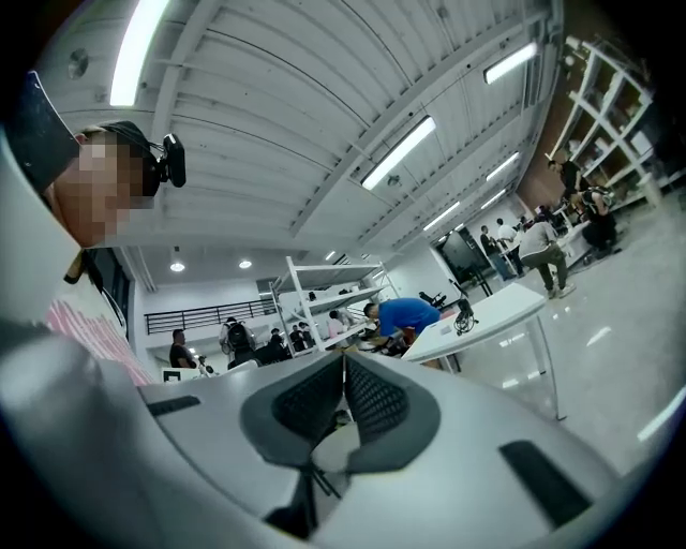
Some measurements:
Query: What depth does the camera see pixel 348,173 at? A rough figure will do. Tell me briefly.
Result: Pixel 348,173 lies at roughly 1.9 m from the camera.
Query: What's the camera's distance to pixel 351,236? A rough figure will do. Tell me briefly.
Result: The camera is separated from pixel 351,236 by 3.8 m.
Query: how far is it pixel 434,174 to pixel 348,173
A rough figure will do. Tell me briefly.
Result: Taking depth into account, pixel 434,174 and pixel 348,173 are 2.1 m apart.
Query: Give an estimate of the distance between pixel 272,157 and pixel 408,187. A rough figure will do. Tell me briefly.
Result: The direct distance between pixel 272,157 and pixel 408,187 works out to 2.6 m.
